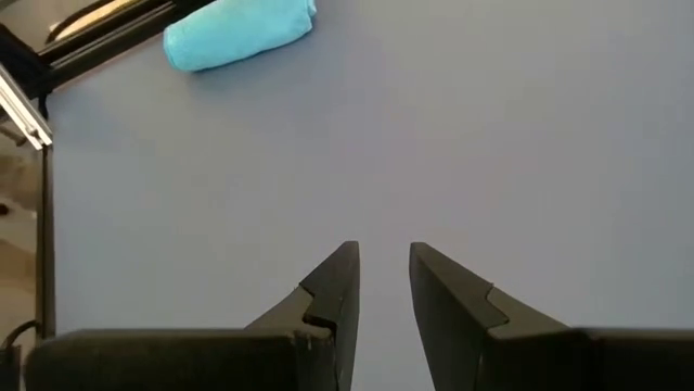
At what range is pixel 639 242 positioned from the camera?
0.248 metres

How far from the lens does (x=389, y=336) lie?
0.250 metres

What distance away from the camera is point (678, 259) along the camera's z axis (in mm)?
237

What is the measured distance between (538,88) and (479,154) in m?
0.103

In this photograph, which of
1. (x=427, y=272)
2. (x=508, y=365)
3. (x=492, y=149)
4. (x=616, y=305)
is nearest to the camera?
(x=508, y=365)

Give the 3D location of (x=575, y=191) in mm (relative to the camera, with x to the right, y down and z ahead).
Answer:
(182, -4, 279)

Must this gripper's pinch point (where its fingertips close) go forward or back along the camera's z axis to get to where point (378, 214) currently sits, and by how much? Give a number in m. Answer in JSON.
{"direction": "forward", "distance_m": 0.199}

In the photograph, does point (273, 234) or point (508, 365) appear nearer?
point (508, 365)

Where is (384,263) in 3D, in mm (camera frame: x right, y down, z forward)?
(29, 53, 282)

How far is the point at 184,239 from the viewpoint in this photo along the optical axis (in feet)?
1.124

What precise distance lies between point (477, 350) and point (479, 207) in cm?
24.4

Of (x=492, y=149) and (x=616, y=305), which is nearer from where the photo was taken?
(x=616, y=305)

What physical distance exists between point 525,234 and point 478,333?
0.777 feet

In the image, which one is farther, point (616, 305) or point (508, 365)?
point (616, 305)

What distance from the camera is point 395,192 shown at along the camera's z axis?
1.039 feet

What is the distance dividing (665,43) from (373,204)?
1.086 ft

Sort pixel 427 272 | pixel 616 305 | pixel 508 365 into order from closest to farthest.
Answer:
pixel 508 365, pixel 427 272, pixel 616 305

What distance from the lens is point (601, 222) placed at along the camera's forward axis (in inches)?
10.28

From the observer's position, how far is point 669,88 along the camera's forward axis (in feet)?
1.030

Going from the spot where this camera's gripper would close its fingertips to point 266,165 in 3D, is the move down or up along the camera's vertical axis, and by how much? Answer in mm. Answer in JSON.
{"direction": "up", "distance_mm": 52}

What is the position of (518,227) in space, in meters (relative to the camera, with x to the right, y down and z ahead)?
(0.133, 0.024, 0.272)

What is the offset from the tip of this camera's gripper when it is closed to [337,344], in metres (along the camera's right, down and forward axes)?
(-0.012, 0.008, -0.045)

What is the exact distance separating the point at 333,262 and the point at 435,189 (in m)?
0.237

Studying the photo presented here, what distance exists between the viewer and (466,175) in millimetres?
309

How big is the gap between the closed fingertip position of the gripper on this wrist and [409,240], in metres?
0.183

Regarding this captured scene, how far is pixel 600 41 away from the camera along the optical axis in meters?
0.364

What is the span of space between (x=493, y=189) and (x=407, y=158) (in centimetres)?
8.4
